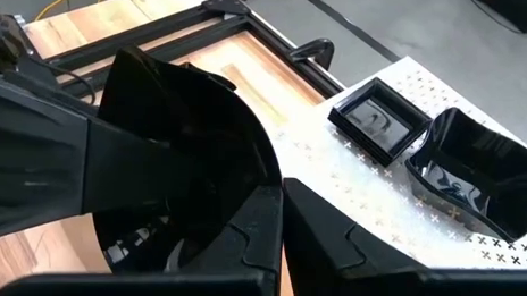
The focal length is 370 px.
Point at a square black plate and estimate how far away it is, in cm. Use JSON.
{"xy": [381, 120], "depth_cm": 31.0}
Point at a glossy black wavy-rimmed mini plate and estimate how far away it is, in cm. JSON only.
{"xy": [478, 175], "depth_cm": 30.0}
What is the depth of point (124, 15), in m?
0.610
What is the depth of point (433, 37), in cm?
223.4
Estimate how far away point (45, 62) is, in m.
0.481
